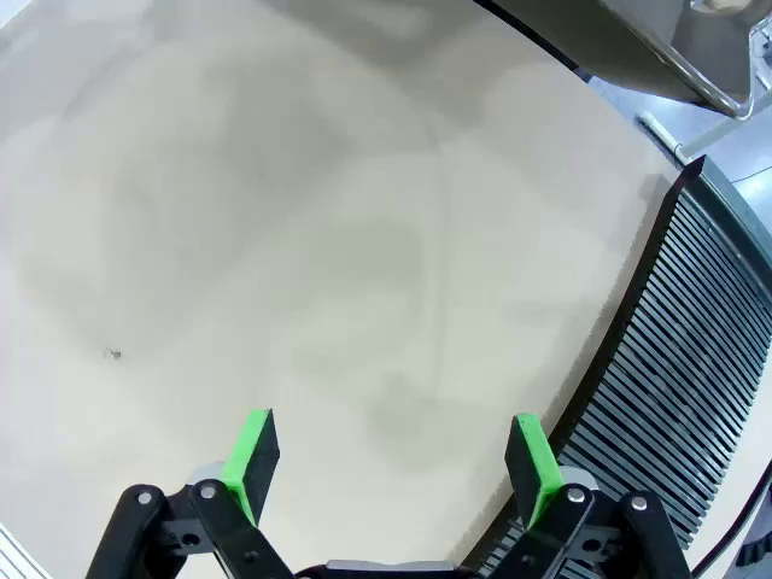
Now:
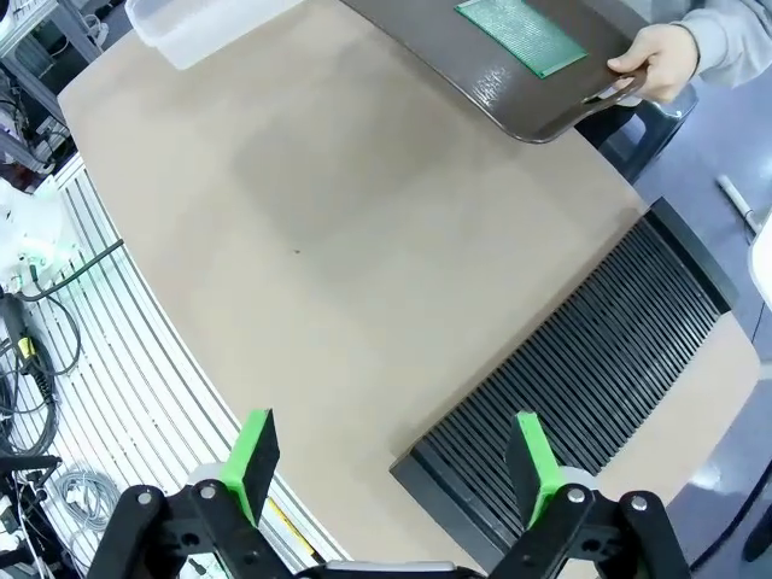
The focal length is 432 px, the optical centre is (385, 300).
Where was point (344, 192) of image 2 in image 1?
[182, 218]
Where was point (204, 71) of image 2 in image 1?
out of view
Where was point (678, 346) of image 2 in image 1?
[742, 366]
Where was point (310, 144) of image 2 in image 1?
[118, 139]
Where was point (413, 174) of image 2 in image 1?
[305, 160]
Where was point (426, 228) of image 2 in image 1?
[347, 262]
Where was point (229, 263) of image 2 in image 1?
[24, 387]
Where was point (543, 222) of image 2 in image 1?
[548, 215]
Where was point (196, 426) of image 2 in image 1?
out of view
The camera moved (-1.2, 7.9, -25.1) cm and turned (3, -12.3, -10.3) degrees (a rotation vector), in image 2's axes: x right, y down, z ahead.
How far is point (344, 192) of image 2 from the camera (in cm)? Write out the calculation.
Same point in image 1: (182, 218)
Lens distortion: too large to triangulate
Depth by eye ~ 53.4 cm
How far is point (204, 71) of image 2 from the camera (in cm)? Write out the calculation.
Same point in image 1: out of view, so can't triangulate
Depth by eye ~ 58.5 cm
